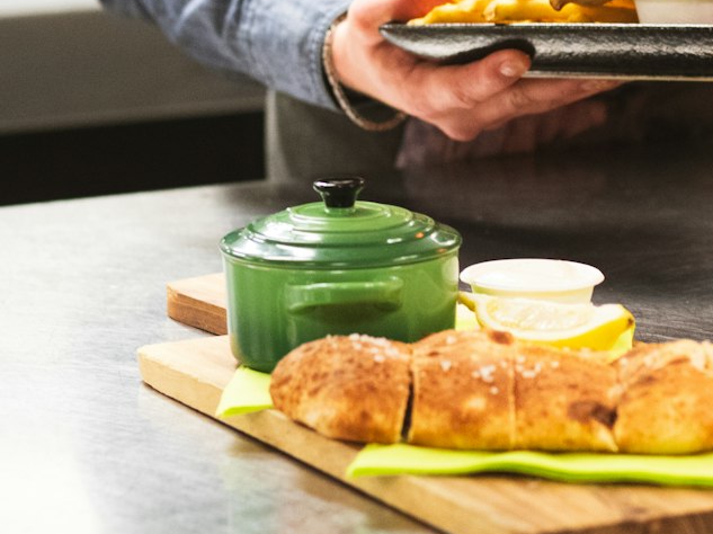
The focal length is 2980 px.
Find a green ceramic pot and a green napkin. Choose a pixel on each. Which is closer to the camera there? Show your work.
Green ceramic pot: at (337, 275), depth ≈ 135.7 cm
Green napkin: at (567, 465), depth ≈ 123.2 cm
Depths: 123.2 < 135.7
Answer: green napkin
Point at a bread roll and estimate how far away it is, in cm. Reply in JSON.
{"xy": [527, 394], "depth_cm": 126.3}
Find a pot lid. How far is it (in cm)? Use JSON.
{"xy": [341, 232], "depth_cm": 137.0}
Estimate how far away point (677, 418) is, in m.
1.245
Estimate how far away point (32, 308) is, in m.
1.547
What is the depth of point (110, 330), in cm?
150.4
